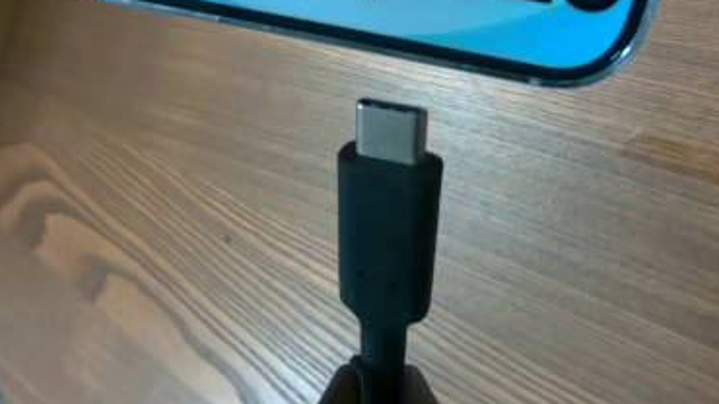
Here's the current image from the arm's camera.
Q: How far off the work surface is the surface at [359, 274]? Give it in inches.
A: 10.7 inches
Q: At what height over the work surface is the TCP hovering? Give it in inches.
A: 10.3 inches
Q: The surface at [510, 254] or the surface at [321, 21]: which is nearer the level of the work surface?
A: the surface at [510, 254]
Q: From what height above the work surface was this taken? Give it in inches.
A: 13.6 inches
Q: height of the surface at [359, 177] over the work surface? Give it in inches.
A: 10.9 inches
